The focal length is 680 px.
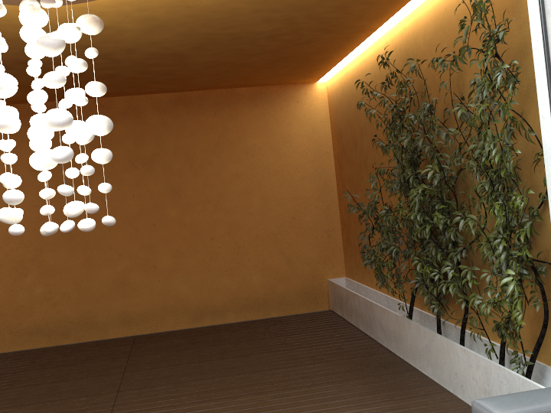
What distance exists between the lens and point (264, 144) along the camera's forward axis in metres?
8.81

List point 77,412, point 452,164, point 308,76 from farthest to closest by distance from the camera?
point 308,76 > point 77,412 > point 452,164

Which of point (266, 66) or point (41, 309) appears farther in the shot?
point (41, 309)

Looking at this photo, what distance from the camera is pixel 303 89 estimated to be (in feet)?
29.1

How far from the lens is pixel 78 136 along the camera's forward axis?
3.76 m

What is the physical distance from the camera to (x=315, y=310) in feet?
29.3

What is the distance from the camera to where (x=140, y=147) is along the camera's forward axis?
8590 mm

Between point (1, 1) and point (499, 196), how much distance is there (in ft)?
9.91

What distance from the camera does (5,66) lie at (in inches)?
246

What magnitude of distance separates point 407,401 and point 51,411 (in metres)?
2.85

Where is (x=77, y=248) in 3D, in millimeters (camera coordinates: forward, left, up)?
(8483, 2446, -522)

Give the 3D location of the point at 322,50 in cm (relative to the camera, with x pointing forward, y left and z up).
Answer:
(691, -48, 160)

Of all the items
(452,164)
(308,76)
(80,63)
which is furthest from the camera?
(308,76)

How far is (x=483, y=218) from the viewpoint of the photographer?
437 centimetres

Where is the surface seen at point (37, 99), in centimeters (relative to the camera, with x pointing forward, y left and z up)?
(391, 137, 61)

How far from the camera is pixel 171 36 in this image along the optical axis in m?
5.70

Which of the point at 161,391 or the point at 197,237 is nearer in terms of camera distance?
the point at 161,391

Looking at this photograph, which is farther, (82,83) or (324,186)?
(324,186)

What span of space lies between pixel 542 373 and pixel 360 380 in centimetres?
175

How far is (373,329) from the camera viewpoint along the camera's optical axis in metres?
6.96

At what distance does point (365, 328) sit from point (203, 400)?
7.78 ft

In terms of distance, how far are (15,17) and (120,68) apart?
82.0 inches

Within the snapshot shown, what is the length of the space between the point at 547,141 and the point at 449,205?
1465mm
